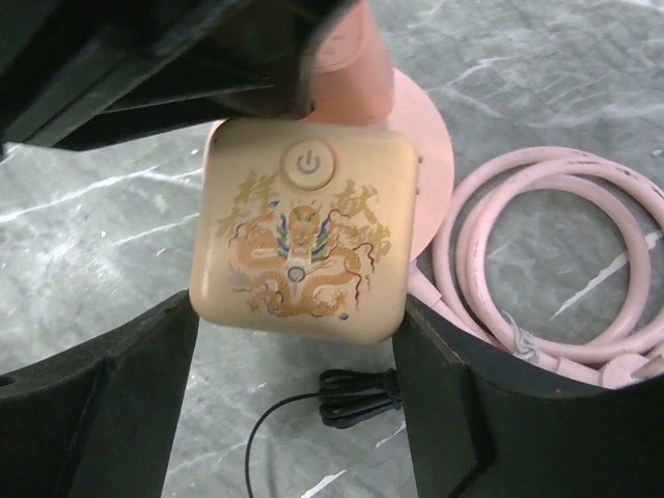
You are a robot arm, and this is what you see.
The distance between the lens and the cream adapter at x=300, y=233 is 11 cm.
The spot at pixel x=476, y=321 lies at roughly 20 cm from the camera.
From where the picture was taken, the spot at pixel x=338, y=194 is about 11 cm away.
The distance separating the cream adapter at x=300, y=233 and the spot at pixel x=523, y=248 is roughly 13 cm.
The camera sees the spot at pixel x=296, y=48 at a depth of 10 cm.
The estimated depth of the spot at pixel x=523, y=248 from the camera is 20 cm.
